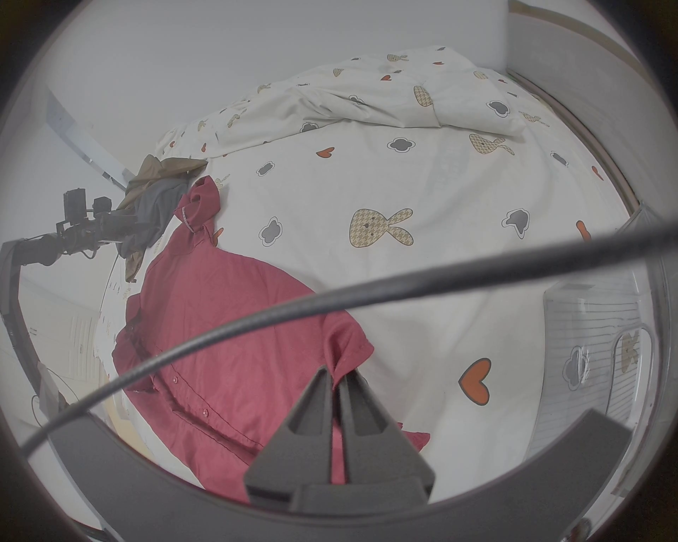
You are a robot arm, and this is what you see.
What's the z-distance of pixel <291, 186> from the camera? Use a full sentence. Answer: Pixel <291, 186> sits 298 mm from the camera.
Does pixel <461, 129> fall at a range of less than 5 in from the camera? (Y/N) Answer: N
